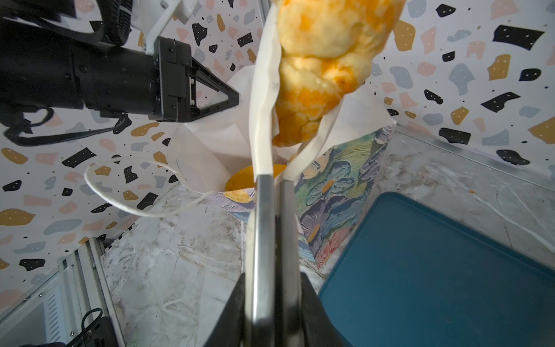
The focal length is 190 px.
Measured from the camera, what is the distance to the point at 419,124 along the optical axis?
48.8 centimetres

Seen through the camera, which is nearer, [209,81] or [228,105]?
[209,81]

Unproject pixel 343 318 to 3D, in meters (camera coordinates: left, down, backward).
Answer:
(-0.112, 0.219, -0.311)

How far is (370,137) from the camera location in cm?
17.5

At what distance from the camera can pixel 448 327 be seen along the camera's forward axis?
27.7 centimetres

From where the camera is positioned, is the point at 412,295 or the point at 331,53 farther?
the point at 412,295

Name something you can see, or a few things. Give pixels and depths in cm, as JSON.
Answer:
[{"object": "pale bumpy fake bread", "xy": [324, 68], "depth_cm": 9.2}, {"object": "flat dark-blue tray", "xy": [435, 271], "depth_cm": 31.6}]

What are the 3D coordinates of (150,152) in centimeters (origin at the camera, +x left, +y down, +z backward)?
(33.5, -4.9, -53.2)

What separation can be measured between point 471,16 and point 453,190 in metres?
0.283

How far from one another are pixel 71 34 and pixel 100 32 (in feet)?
0.062

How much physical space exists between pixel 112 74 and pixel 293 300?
0.216 meters

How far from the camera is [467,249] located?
1.062 feet

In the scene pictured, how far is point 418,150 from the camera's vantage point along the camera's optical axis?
17.69 inches

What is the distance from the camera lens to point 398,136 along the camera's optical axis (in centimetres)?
48.3

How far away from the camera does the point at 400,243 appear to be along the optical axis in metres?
0.350

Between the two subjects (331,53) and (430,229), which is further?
(430,229)

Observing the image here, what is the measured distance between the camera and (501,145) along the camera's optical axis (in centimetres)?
39.9

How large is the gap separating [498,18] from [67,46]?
54.7cm
